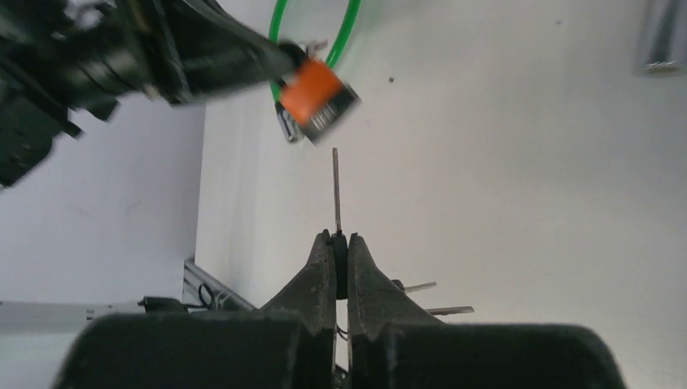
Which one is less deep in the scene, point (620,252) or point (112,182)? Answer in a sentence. Point (620,252) sits closer.
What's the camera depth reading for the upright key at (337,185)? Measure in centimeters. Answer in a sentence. I'd estimate 39.1 cm.
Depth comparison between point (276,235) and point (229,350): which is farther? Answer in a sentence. That would be point (276,235).
